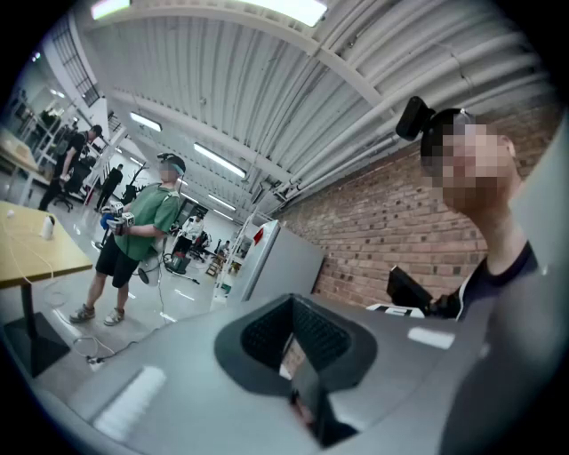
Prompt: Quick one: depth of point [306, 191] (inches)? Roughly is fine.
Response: That's 101 in.

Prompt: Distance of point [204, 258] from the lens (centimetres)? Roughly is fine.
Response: Its depth is about 444 cm.

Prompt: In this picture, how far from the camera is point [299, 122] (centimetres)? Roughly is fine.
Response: It's about 150 cm away.

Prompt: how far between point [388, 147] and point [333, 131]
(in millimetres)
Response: About 714 mm.

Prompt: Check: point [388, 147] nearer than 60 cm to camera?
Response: No.

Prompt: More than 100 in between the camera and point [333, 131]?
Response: No.

